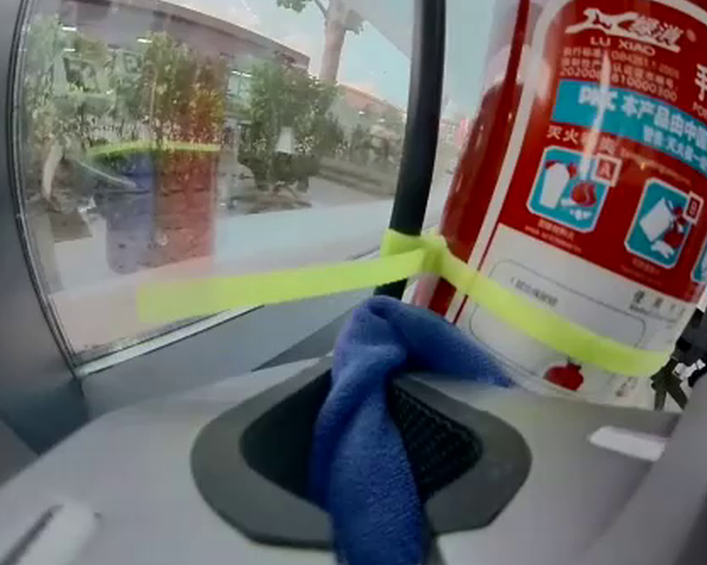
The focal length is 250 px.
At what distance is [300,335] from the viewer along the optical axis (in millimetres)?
248

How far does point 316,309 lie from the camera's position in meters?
0.29

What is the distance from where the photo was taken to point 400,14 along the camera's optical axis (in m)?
0.20

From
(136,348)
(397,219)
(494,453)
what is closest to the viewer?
(494,453)

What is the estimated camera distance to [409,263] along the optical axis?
4.26 inches

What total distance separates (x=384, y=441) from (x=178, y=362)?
176 mm

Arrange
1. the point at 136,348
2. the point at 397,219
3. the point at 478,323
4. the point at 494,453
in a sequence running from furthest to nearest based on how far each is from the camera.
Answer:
the point at 136,348, the point at 397,219, the point at 478,323, the point at 494,453

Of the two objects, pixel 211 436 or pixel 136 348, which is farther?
pixel 136 348

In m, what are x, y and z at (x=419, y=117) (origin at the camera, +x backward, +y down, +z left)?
(-0.080, -0.059, -0.025)

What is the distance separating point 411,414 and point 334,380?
0.100 feet

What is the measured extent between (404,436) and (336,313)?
0.666 ft

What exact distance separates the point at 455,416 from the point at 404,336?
0.04 m

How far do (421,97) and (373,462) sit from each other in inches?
5.35

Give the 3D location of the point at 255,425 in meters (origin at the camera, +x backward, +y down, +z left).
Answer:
(-0.069, 0.042, 0.028)

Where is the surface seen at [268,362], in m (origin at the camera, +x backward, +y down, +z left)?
(-0.211, 0.069, 0.071)

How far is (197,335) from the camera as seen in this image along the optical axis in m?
0.21

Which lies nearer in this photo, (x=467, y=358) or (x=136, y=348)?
(x=467, y=358)

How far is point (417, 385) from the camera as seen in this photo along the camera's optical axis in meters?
0.09

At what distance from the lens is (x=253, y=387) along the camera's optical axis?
86 mm

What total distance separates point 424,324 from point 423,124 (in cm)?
7.7

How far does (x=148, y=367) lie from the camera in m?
0.17

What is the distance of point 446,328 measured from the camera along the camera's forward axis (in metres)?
0.10
